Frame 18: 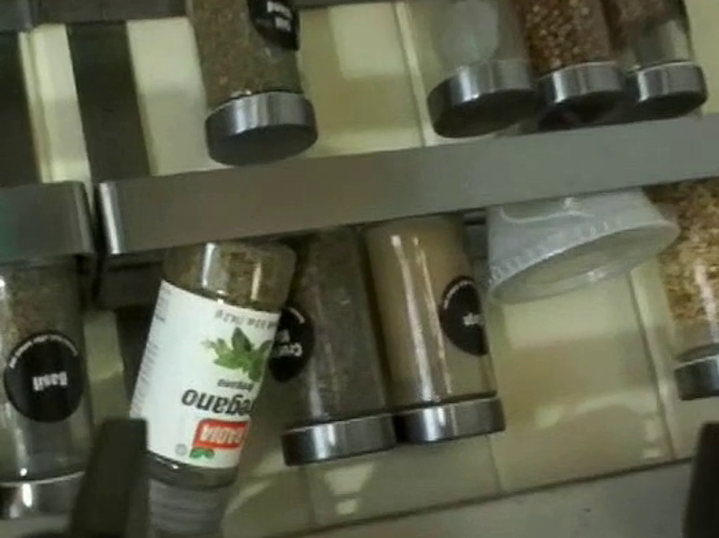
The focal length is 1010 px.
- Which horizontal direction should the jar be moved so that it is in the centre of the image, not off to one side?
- Right
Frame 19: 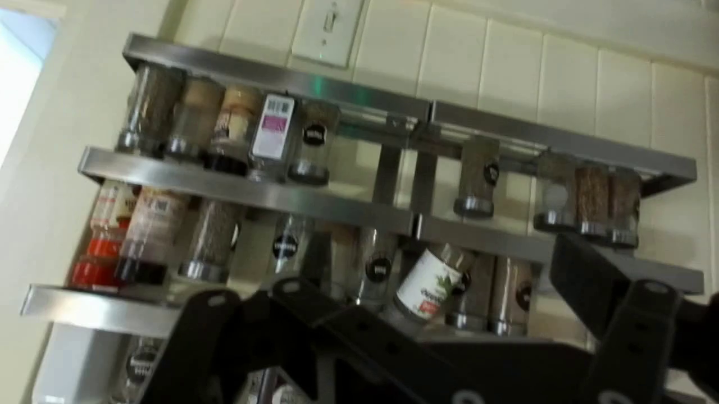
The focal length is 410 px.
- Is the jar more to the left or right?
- Right
